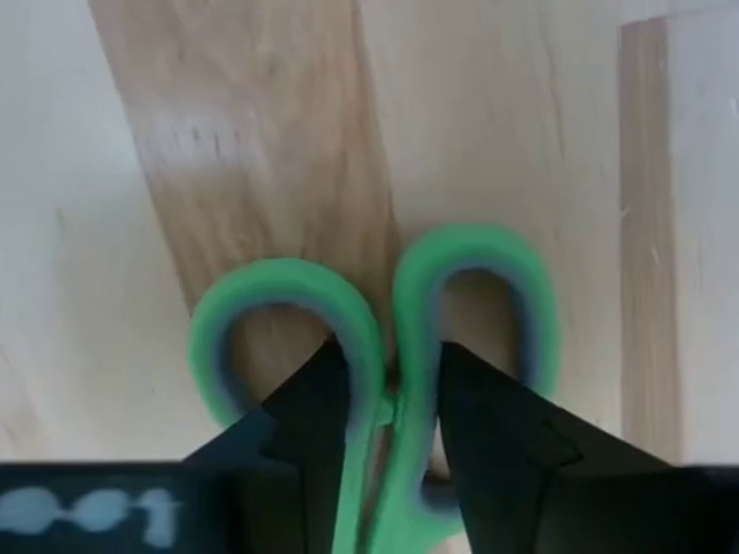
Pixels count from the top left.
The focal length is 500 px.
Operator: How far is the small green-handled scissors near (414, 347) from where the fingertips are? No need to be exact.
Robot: roughly 3cm
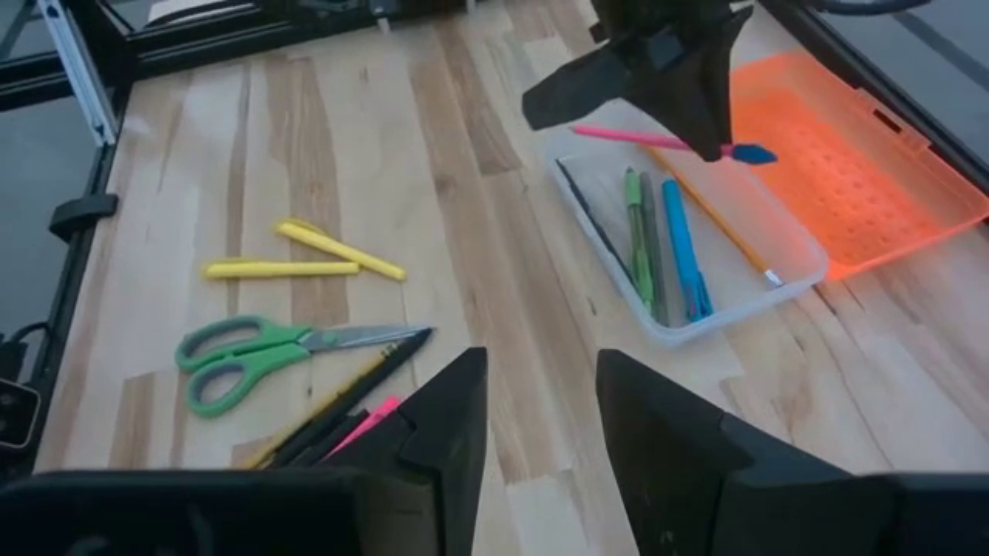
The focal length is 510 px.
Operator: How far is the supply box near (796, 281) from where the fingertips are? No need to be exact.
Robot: roughly 29cm
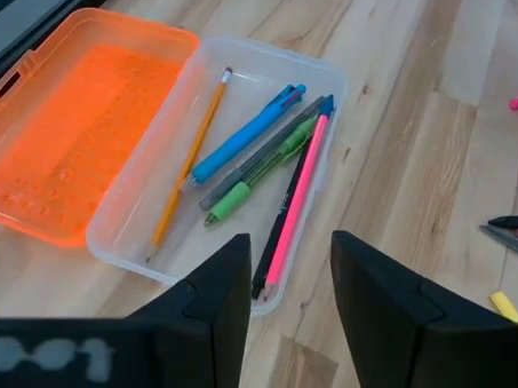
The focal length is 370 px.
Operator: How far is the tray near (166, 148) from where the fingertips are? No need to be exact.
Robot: roughly 22cm
